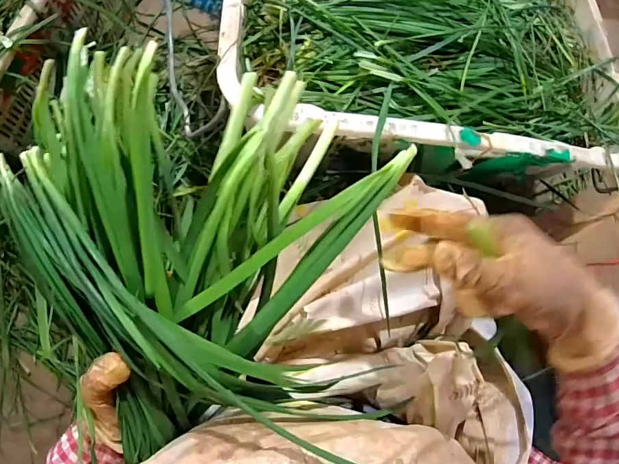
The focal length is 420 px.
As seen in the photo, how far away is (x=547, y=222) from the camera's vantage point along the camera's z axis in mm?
758

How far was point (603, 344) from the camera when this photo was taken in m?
0.219

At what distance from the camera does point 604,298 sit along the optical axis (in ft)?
0.725

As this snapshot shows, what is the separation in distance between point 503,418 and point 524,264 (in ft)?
1.081

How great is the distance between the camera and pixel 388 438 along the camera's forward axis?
24.6 cm

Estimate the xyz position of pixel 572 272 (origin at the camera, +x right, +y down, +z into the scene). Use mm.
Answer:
(165, 25, 225)

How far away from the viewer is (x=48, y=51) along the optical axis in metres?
0.546

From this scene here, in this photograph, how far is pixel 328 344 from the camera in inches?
16.63

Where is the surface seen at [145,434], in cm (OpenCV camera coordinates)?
(-11.9, 15.3, 27.3)

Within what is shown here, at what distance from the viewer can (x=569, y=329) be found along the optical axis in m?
0.228

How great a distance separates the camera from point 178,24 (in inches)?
33.24

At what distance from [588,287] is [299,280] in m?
0.187

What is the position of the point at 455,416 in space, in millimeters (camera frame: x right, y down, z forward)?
(146, 178, 365)

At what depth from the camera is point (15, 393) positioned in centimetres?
69.4
